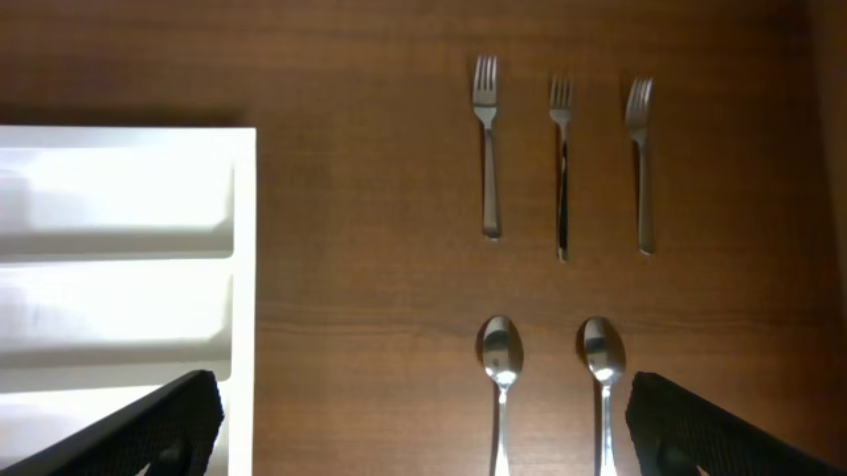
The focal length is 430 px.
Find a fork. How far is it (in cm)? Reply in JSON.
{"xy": [486, 61], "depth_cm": 46.3}
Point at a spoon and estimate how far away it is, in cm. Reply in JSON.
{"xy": [500, 339], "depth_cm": 42.3}
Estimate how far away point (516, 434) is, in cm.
41.7
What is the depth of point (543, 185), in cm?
45.3
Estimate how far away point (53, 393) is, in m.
0.34
